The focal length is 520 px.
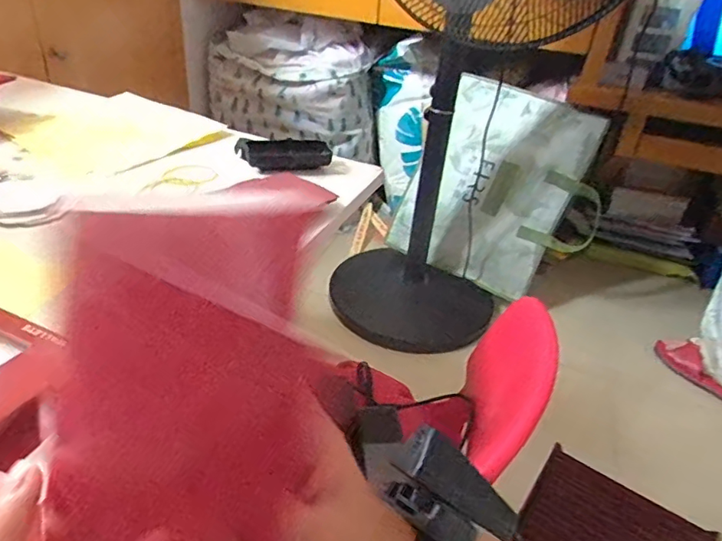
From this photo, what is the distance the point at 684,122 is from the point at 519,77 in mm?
396

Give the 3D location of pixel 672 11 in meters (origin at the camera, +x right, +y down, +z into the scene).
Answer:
(0.712, -0.593, 1.199)

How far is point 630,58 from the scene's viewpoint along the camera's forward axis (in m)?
1.26

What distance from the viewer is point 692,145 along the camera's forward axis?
1206 mm

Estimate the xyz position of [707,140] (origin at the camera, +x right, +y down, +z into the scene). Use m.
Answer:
(0.788, -0.296, 1.196)

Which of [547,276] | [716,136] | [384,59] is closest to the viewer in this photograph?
[716,136]

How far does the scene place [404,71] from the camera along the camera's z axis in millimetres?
1437

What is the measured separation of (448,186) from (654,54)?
577 millimetres

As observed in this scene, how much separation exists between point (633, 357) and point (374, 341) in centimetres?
62.3

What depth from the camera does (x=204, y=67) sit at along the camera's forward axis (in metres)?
1.52

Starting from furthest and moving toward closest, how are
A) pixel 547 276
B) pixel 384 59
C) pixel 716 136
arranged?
pixel 547 276 > pixel 384 59 > pixel 716 136

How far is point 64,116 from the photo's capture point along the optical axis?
29.07 inches

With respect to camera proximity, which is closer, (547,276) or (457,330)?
(457,330)

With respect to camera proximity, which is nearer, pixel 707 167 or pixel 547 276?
pixel 707 167

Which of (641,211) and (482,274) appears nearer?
(482,274)

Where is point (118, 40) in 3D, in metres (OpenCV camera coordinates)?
(-0.591, -0.560, 1.280)

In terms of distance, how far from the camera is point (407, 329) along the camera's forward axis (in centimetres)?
125.1

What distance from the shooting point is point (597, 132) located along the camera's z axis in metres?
1.23

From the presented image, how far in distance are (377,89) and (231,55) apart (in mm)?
432

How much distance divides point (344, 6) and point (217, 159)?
0.89 m

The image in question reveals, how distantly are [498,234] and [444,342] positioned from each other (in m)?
0.31

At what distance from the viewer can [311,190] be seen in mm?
615

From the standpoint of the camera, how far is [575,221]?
60.03 inches
